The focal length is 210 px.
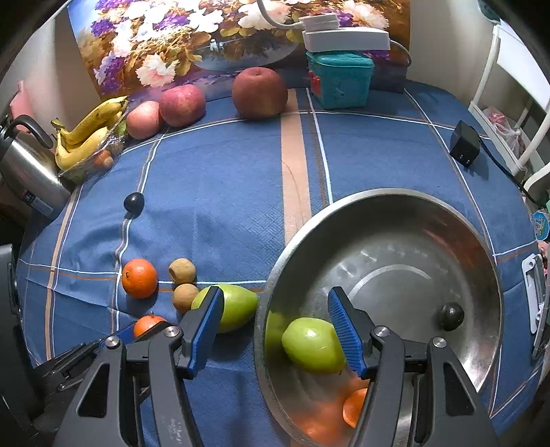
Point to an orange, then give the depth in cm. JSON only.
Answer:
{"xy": [356, 406], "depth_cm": 10.8}

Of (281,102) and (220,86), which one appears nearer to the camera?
(281,102)

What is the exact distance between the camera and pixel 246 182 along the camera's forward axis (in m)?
0.21

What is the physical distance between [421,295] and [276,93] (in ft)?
0.93

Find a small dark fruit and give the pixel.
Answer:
(452, 316)

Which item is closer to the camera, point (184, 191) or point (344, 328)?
point (344, 328)

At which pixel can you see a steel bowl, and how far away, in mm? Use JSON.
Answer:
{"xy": [395, 203], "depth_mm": 162}

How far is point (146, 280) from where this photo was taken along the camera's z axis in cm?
16.9

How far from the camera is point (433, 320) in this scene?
142 millimetres

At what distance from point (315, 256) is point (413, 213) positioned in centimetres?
10.2

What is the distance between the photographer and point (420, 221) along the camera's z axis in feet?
0.54

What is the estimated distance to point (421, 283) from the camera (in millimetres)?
157

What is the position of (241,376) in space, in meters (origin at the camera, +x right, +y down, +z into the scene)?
(-0.027, 0.117, 0.147)

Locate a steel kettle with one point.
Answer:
[24, 172]

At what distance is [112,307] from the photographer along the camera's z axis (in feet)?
0.60

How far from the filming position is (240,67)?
0.26 meters

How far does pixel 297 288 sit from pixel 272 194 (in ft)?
0.31

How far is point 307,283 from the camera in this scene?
166 millimetres

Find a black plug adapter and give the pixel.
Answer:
[465, 143]

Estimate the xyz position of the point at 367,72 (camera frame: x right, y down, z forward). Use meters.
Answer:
(0.124, -0.217, 0.195)

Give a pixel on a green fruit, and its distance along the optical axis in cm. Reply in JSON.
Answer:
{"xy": [313, 346], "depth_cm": 12.2}

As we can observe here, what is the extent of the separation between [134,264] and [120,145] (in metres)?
0.26

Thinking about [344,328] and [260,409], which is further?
[260,409]
